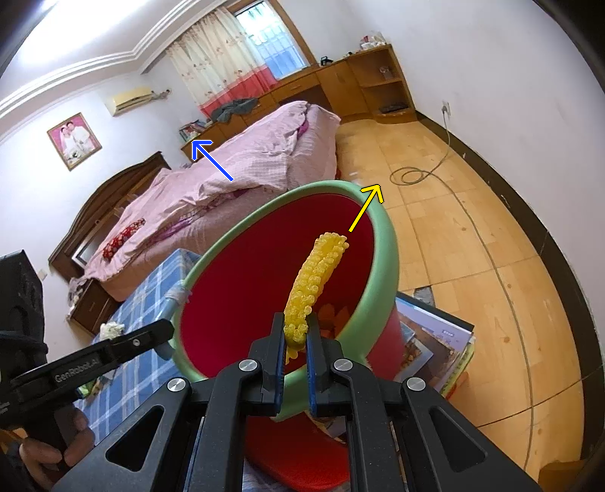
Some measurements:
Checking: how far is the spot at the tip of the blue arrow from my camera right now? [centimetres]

301.4cm

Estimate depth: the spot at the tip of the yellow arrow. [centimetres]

129.3cm

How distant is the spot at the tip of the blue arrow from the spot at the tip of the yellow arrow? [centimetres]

300.3cm

